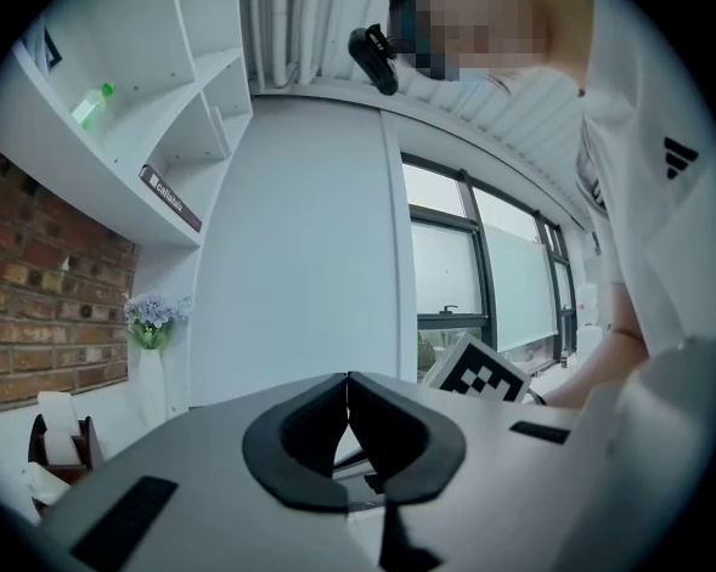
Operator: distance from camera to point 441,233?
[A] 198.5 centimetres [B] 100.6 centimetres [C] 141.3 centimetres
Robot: C
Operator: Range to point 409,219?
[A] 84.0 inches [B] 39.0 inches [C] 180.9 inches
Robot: B
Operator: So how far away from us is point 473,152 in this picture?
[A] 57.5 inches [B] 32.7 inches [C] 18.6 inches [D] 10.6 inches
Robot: A
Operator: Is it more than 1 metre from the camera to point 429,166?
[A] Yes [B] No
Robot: A
